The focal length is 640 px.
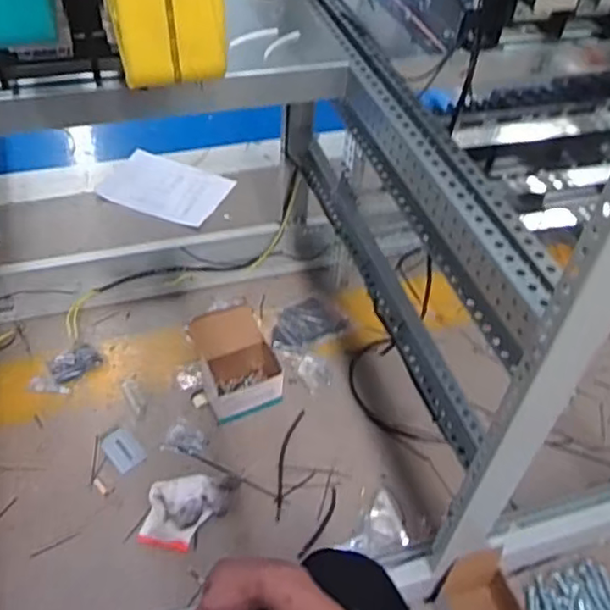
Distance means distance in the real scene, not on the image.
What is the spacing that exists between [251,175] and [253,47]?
894 mm

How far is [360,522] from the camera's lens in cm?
107.0

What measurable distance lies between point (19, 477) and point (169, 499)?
0.864ft

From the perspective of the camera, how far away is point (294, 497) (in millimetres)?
1082

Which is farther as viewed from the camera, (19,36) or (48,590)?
(48,590)

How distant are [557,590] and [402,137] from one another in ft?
2.463

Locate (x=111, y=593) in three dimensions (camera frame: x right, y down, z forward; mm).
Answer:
(-291, 434, 968)

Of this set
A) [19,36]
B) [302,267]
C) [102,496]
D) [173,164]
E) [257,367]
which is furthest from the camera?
[173,164]

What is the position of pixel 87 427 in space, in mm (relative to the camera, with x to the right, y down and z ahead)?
(-388, 218, 1146)

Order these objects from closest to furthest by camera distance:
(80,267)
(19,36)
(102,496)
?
(19,36), (102,496), (80,267)

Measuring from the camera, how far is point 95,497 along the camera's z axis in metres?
1.058

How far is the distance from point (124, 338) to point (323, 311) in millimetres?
418

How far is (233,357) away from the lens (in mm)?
1235

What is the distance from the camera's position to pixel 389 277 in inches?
39.96

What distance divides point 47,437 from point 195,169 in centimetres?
83.9

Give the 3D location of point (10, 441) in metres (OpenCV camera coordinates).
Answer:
(-0.514, 0.239, 1.123)

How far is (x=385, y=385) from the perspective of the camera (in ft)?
4.120

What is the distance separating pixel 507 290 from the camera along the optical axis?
23.65 inches

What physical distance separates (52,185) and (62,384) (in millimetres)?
658

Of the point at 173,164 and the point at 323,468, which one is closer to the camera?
the point at 323,468

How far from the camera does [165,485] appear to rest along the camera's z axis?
106.2 centimetres

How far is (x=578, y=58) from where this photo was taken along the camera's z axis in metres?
1.259

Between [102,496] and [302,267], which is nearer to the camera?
[102,496]
